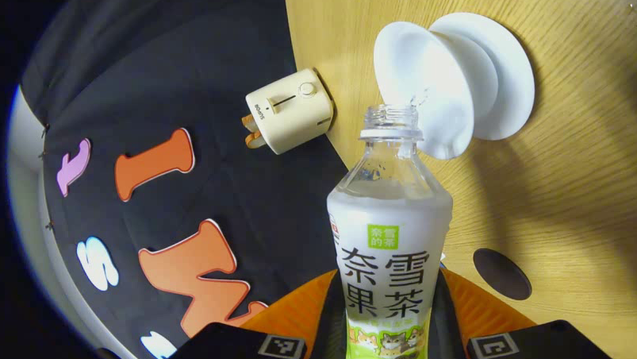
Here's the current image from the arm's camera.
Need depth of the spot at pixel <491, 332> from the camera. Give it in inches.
2.6in
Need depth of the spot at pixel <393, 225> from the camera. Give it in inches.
3.9in
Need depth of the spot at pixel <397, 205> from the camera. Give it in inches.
3.9in
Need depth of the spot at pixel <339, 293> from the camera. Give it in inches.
5.0in
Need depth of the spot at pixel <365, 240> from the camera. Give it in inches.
4.2in
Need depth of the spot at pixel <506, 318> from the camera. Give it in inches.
2.8in
